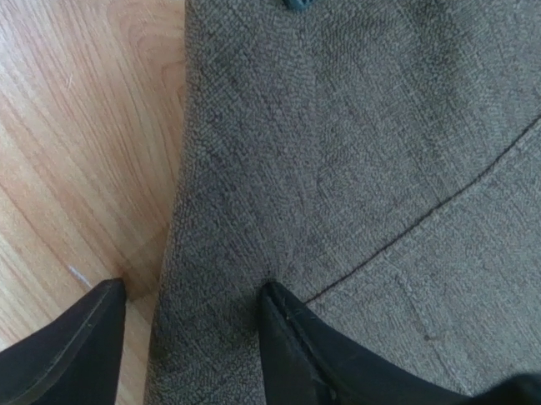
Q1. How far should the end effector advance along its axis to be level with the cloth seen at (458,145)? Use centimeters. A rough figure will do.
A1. 4 cm more.

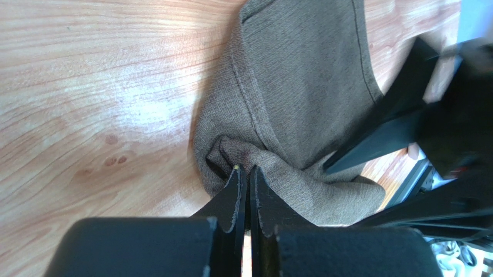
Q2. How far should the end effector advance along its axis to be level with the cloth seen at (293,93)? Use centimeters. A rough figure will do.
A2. 8 cm more.

